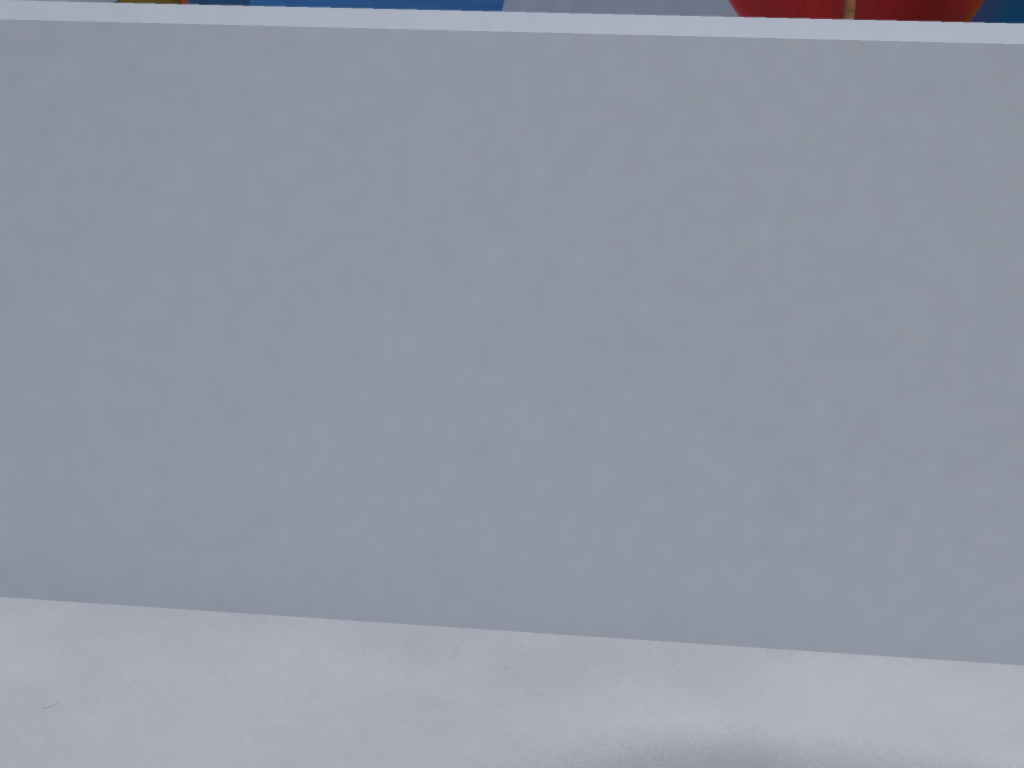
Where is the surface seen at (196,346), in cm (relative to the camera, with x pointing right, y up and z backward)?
(-6.0, 0.7, -53.4)

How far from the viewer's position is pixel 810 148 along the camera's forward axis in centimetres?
49.5

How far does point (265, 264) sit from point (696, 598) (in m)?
0.104

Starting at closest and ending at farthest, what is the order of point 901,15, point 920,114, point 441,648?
1. point 920,114
2. point 441,648
3. point 901,15

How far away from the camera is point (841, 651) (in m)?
0.531

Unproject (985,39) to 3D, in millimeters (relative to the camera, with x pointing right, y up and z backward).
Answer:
(82, 60, -484)

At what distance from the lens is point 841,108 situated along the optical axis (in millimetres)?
491

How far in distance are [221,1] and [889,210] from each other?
271 millimetres

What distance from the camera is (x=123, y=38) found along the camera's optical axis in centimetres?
51.4

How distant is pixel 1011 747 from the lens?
1.629 ft

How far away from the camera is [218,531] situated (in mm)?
549

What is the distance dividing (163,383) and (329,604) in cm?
5.5

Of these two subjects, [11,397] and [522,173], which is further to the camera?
[11,397]

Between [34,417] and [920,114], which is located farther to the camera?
[34,417]

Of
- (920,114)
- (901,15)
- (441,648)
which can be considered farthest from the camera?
(901,15)

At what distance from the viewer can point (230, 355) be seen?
53.4 cm

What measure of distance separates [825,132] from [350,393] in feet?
0.344

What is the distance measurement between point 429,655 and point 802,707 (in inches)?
2.88

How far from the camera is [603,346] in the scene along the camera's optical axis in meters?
0.518

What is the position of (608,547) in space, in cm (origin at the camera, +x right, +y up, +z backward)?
(1.8, -3.1, -53.3)

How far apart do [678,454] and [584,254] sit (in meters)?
0.043

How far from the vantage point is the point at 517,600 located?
21.31 inches
